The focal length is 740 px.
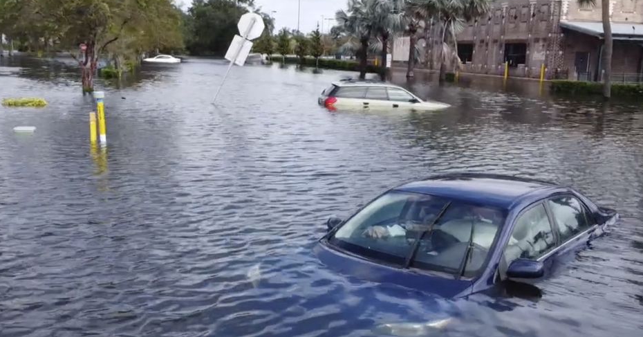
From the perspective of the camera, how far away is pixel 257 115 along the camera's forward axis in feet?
82.5

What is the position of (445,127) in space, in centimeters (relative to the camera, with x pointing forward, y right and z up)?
(2236, 373, 122)

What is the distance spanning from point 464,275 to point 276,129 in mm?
14907

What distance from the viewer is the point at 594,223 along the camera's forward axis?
860 centimetres

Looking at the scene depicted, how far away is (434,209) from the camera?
274 inches

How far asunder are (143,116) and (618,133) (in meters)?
14.7

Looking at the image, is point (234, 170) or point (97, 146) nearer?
point (234, 170)

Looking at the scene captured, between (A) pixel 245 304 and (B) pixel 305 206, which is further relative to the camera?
(B) pixel 305 206

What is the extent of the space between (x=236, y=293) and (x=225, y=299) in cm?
18

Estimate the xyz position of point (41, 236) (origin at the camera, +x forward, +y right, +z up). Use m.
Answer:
(8.94, -3.44, -0.83)

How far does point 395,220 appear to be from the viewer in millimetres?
7110

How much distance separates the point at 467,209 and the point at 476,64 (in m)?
68.5

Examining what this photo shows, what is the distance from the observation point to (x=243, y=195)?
1172 cm

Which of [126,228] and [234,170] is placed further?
[234,170]

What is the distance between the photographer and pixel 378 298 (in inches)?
244

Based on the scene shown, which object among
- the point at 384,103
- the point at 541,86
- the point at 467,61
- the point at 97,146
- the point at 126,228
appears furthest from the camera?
the point at 467,61

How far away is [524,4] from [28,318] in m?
61.4

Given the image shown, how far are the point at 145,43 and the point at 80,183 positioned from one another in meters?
49.7

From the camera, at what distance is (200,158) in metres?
15.4

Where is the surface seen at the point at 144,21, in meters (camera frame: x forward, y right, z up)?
(34.84, -8.40, 6.93)

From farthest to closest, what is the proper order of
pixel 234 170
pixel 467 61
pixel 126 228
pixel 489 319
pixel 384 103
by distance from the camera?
pixel 467 61
pixel 384 103
pixel 234 170
pixel 126 228
pixel 489 319

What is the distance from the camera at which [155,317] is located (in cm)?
643

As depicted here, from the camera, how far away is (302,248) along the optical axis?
8.06 meters
